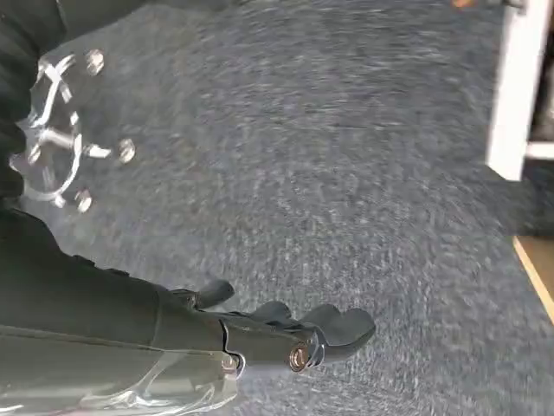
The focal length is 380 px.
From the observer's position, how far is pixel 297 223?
77.0cm

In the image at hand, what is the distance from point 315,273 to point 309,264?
2.2 centimetres

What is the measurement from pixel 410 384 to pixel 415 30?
0.636 meters

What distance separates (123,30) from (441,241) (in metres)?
0.814

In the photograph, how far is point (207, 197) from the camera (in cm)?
85.9

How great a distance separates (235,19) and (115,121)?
398mm

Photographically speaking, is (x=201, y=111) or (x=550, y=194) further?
(x=201, y=111)

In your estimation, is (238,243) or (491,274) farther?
(238,243)

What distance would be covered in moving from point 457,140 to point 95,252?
946 mm

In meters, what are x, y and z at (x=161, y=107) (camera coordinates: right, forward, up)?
(-0.265, 0.860, 0.231)

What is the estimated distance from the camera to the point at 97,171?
0.982 meters

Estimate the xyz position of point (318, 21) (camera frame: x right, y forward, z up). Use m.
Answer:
(0.074, 0.673, 0.335)

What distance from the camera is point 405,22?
0.611 metres

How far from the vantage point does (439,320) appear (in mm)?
673

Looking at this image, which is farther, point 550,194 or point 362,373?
point 362,373

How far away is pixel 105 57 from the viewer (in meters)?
0.890

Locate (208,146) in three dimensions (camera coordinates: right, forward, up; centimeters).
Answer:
(-15.2, 83.0, 13.5)

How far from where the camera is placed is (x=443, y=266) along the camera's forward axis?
2.149 feet

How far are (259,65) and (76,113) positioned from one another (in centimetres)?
53.1

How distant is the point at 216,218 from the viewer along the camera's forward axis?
2.820ft

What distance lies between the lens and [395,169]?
0.662m
